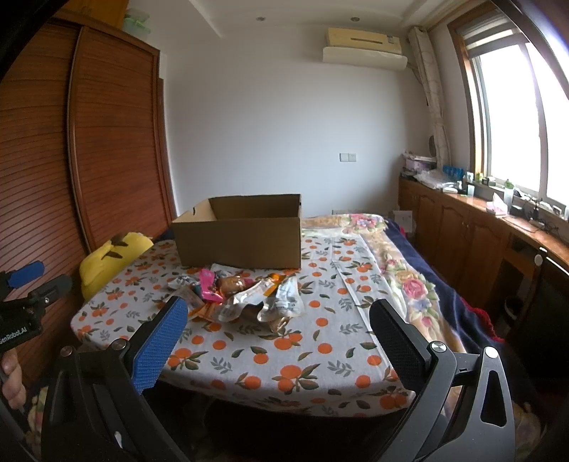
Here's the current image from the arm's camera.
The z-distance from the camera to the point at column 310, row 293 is 40.9 centimeters.
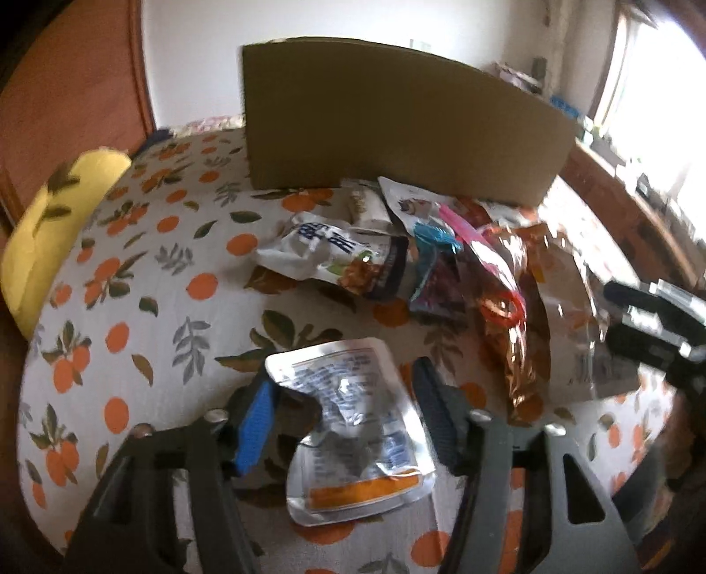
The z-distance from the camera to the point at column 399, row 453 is 9.6 centimeters.
